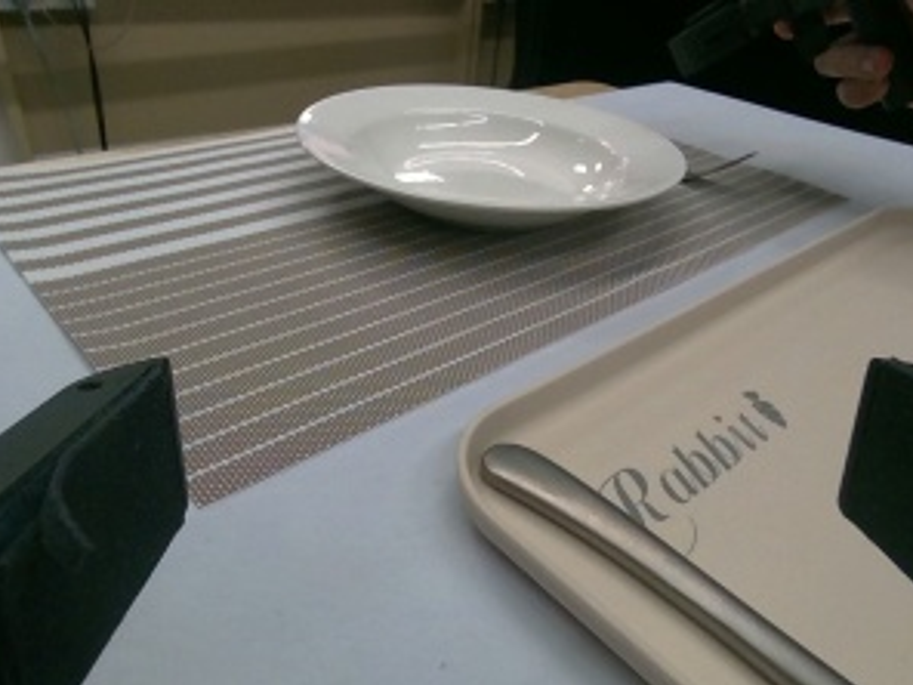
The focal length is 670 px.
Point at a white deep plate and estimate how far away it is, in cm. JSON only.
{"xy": [491, 158], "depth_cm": 42.6}
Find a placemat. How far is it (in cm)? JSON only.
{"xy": [202, 254], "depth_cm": 30.5}
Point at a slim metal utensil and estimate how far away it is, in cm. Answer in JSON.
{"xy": [519, 470], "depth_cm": 19.3}
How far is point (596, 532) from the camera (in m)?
0.178
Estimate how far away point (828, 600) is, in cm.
17.3
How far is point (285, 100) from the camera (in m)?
1.622
